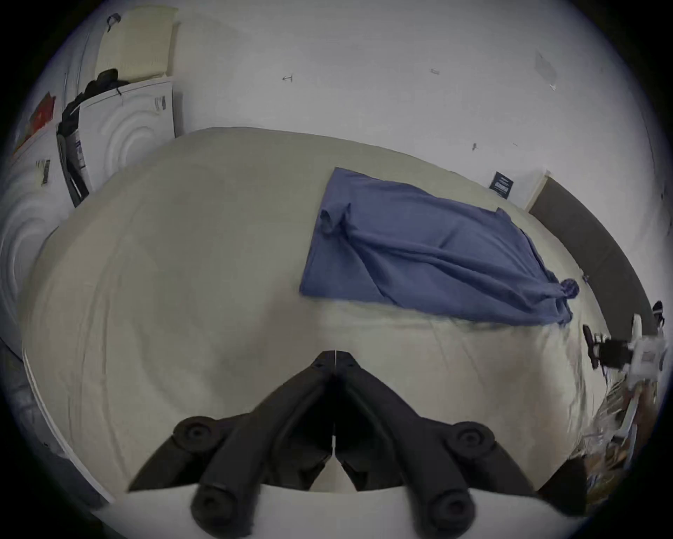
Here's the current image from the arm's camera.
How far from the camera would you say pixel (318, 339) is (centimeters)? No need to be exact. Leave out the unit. 16
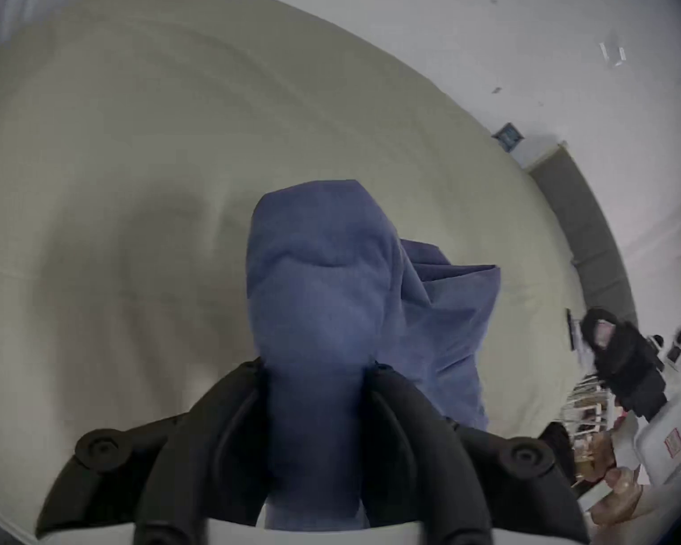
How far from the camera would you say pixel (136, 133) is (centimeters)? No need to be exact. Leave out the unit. 12
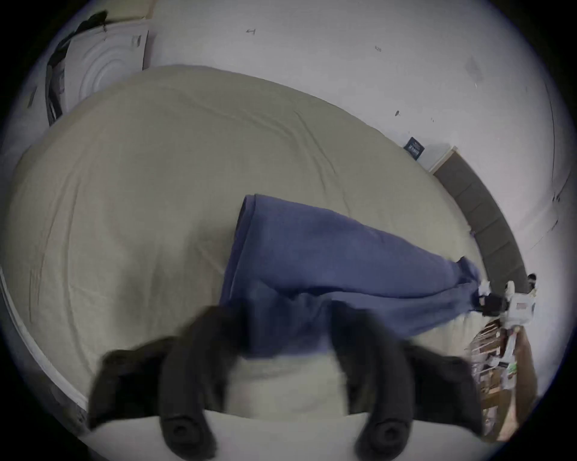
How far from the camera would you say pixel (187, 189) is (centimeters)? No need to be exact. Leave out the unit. 15
